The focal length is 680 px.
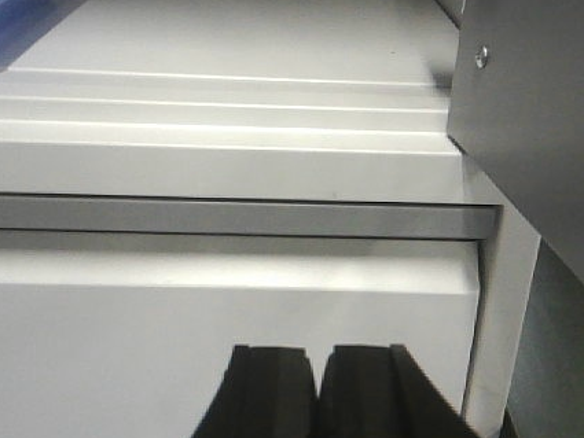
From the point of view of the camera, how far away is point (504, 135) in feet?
0.788

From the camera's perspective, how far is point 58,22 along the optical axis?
17.14 inches

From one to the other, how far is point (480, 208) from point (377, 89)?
8.2cm

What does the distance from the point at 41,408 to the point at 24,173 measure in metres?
0.122

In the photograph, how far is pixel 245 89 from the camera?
1.074 ft

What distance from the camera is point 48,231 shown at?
0.986 ft

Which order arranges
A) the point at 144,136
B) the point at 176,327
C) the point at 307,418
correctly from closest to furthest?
the point at 307,418 < the point at 144,136 < the point at 176,327

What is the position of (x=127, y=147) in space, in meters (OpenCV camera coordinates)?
(-0.065, -0.028, 0.272)

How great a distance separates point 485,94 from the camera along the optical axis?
0.256m

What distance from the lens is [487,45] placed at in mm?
254

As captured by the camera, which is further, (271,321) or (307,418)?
(271,321)

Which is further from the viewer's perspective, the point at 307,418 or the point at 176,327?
the point at 176,327

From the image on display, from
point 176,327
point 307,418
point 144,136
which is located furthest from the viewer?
point 176,327

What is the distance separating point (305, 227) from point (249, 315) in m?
0.052

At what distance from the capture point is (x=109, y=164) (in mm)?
275

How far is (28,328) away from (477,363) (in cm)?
20.8

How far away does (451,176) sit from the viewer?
0.926ft

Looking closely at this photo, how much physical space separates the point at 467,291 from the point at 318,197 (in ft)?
0.281

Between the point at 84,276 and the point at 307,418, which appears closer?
the point at 307,418

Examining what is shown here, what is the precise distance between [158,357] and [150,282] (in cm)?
4.0

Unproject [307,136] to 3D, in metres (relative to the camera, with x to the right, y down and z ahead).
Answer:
(0.006, -0.034, 0.280)

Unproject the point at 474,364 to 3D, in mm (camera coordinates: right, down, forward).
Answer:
(88, 70, 325)

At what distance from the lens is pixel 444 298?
0.308 meters
